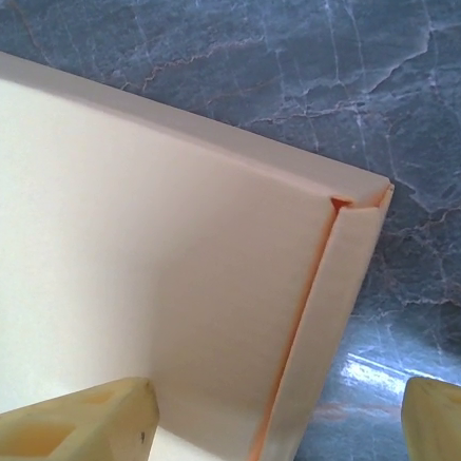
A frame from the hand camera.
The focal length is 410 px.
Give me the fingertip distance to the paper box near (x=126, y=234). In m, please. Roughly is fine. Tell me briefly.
0.05 meters.
